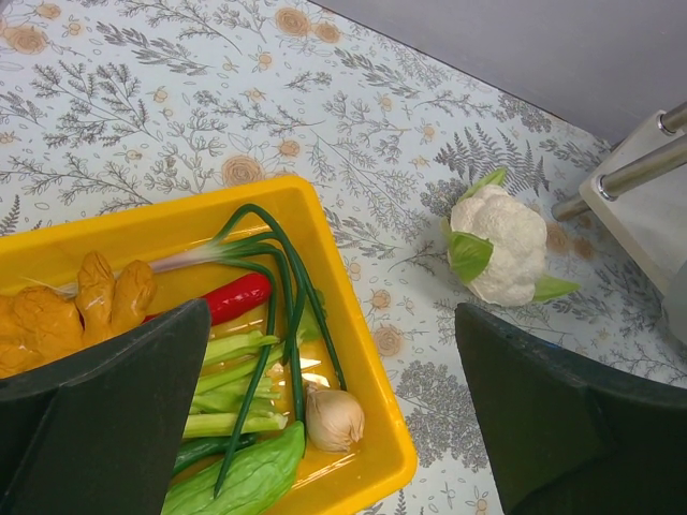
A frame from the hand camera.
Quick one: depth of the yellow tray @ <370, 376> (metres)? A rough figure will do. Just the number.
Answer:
0.31
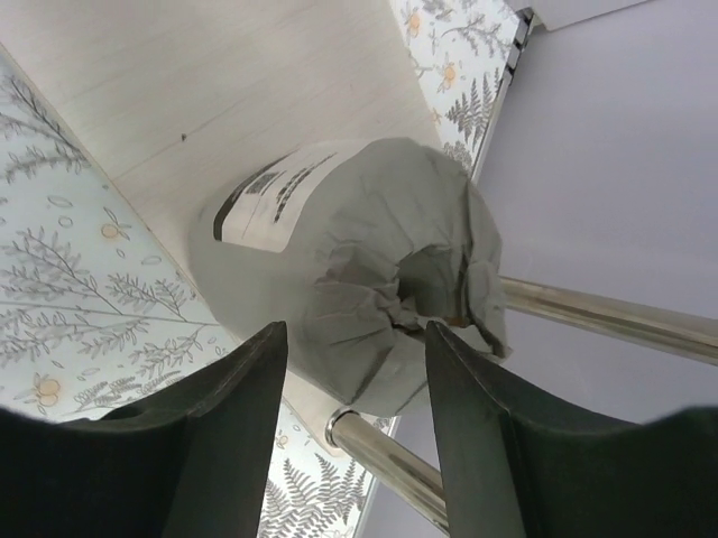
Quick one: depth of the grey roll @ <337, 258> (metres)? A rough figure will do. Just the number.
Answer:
0.15
